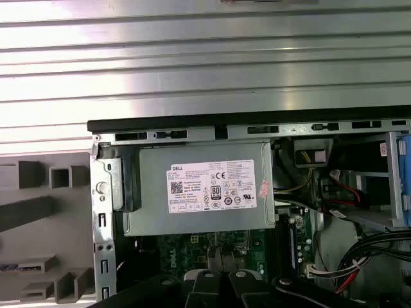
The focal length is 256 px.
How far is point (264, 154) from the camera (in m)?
0.226
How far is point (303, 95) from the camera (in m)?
0.389
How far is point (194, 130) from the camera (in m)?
0.215
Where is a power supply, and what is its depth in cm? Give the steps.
Position in the image: (199, 186)
Edge pixels: (140, 191), (270, 183)
Size in pixels = √((270 − 140)² + (191 − 183)²) = 130 px
True size ≈ 11.4 cm
Distance from the camera = focal length × true size ÷ size in pixels = 256 × 11.4 ÷ 130 = 22.4 cm
